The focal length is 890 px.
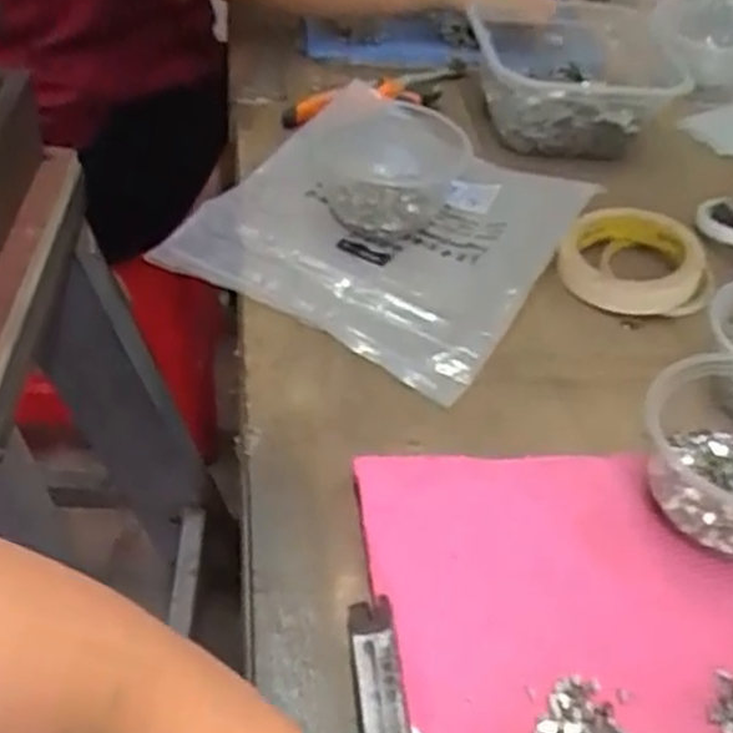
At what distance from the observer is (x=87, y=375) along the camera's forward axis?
3.054ft

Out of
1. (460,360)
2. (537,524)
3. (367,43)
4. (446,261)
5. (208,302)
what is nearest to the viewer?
(537,524)

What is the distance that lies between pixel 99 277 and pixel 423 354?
40.0cm

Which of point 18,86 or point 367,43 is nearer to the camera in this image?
point 18,86

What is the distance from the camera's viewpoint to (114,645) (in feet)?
0.965

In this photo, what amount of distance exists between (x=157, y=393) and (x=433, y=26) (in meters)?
0.474

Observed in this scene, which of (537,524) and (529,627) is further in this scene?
(537,524)

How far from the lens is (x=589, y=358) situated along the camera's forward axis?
0.579 meters

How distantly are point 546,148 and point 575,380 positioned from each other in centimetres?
26.6

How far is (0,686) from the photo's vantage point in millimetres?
265

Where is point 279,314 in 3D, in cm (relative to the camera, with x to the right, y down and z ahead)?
(-5.5, -3.3, 56.3)

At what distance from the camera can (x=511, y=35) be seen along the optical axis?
0.876 meters

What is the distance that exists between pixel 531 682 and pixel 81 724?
207mm

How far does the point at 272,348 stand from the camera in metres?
0.547

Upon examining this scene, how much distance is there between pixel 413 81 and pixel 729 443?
477 mm

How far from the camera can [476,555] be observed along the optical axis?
44.3cm

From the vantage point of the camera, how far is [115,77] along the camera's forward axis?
3.053ft

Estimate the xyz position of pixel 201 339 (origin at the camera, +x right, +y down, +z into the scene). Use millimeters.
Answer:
(-259, -42, 1388)

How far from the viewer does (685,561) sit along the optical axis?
458mm

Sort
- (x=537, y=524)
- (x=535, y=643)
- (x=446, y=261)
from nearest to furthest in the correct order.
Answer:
(x=535, y=643)
(x=537, y=524)
(x=446, y=261)

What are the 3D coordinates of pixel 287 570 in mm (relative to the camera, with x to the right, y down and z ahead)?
(-39, 102, 442)

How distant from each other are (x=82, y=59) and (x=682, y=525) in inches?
29.76

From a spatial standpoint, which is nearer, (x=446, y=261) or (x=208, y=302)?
(x=446, y=261)
